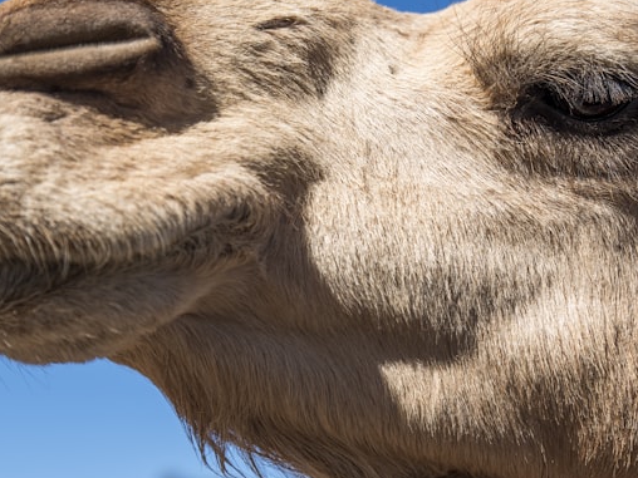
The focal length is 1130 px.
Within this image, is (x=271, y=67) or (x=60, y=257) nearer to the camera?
(x=60, y=257)

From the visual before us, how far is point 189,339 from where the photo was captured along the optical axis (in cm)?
247

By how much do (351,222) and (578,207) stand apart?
51 cm

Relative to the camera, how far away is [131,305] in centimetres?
222

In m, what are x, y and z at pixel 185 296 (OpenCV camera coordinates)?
(-0.27, 0.12, 2.30)

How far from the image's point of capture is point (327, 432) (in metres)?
2.59

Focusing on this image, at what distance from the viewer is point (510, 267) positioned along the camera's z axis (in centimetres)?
250

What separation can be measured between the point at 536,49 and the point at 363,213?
1.77 feet

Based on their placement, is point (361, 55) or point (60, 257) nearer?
point (60, 257)

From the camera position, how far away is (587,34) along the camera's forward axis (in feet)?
8.33

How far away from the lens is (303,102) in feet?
8.54

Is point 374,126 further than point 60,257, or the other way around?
point 374,126

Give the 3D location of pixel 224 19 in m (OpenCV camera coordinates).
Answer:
(-0.22, -0.50, 2.58)

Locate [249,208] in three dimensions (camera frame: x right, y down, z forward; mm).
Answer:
(-146, -63, 2371)

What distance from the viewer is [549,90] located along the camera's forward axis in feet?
8.55

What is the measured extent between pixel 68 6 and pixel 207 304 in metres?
0.69

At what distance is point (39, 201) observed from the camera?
83.6 inches

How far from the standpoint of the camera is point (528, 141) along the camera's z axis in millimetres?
2589

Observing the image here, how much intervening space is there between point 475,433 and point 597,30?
0.93 meters

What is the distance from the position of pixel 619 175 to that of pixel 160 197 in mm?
1047

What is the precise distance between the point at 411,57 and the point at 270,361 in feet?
2.74
